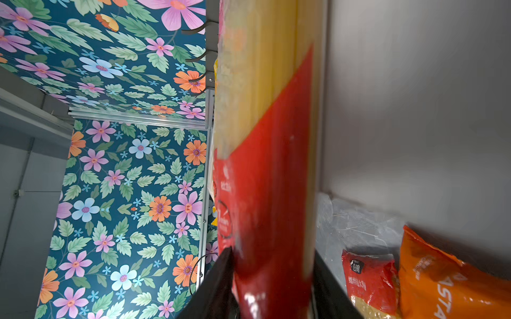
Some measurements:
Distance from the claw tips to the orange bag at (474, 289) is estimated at 0.31 meters.
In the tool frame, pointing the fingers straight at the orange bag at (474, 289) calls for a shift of 0.26 meters to the right and 0.15 meters down.
